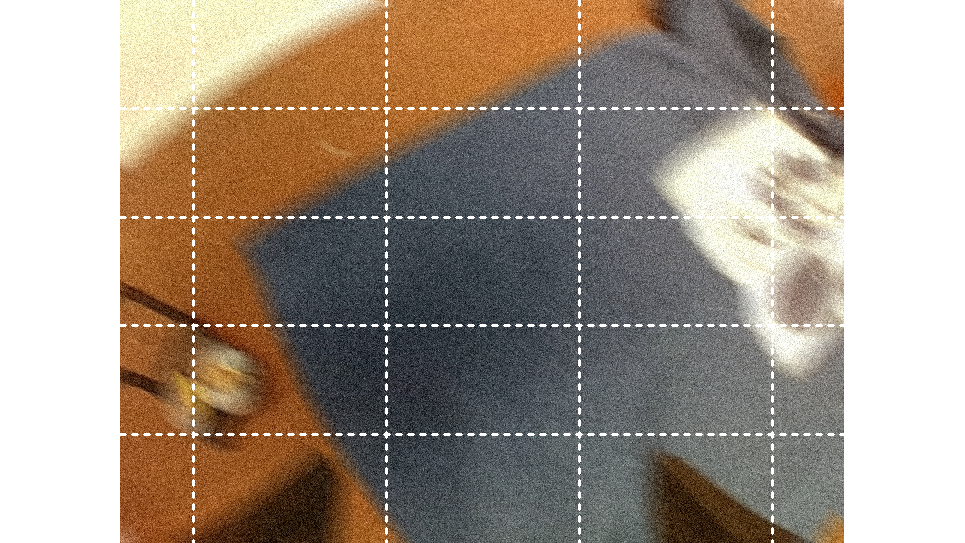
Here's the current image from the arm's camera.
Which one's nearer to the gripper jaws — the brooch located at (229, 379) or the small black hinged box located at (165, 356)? The brooch.
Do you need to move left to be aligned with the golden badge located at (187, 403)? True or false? True.
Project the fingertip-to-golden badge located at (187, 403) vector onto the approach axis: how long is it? 82 millimetres.
